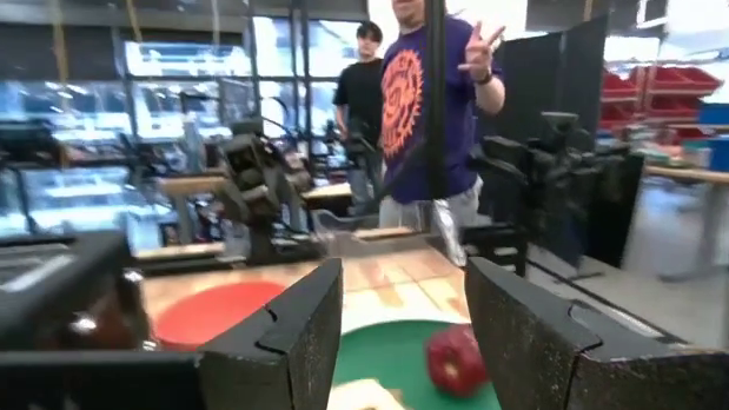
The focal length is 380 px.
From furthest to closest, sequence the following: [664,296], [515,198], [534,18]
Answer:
1. [534,18]
2. [664,296]
3. [515,198]

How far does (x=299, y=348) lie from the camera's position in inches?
2.51

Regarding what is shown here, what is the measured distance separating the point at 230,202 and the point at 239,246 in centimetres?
27.1

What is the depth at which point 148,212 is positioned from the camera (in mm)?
3752

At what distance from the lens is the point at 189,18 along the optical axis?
3824 mm

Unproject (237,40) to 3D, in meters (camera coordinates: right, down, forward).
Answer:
(-1.297, -1.676, 3.905)

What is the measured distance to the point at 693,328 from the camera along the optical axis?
88.48 inches

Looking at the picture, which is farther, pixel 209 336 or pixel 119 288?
pixel 209 336

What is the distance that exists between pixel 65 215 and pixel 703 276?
5.59 metres

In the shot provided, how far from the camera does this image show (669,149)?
3.01 m

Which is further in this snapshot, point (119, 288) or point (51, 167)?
point (51, 167)

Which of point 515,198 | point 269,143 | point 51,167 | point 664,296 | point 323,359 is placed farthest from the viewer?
point 51,167

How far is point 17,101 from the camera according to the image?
3.56 metres

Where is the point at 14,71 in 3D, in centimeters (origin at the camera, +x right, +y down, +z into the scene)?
(-321.7, -122.9, 352.9)

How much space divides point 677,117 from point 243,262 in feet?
14.45

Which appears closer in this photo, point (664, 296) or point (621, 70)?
point (664, 296)

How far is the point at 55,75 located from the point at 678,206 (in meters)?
5.75

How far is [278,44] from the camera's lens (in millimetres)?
3871

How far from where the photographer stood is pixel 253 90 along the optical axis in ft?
12.88

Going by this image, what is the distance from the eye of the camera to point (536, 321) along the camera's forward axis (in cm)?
6.8

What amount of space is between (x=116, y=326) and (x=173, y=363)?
0.41 metres

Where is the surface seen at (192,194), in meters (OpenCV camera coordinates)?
(-1.040, -0.060, 2.313)

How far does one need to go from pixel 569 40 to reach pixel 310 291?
3030 millimetres
